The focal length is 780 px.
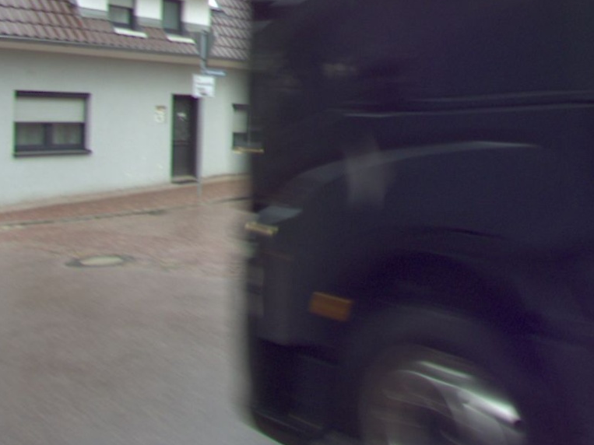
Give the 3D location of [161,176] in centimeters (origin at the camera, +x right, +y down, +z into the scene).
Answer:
(-297, -107, 1843)

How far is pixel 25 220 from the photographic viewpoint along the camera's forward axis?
576 inches

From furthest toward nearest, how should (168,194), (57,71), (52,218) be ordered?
1. (168,194)
2. (57,71)
3. (52,218)

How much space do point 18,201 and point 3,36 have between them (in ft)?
10.1

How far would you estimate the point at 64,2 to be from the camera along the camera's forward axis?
16.1 m

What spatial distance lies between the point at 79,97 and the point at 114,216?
3283mm

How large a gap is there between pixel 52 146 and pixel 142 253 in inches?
280

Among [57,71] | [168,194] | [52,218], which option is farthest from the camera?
[168,194]

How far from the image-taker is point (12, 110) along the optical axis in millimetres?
15553

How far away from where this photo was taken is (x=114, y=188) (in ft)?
57.4

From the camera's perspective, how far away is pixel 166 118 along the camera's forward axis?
724 inches

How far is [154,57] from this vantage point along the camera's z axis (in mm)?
17556

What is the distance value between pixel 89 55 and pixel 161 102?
2223 millimetres

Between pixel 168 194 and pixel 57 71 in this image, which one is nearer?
pixel 57 71

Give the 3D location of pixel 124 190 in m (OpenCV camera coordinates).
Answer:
(-3.60, -0.73, 17.76)

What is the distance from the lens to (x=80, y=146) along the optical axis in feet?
55.7

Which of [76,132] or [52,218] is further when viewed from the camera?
[76,132]

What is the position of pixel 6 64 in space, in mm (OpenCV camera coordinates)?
(-5263, -2889, 15313)

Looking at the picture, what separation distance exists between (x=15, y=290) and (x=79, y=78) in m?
4.19

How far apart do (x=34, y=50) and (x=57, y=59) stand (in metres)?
0.70

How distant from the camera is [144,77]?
698 inches

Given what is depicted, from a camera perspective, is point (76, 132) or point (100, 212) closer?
point (100, 212)

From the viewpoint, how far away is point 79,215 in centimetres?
1483
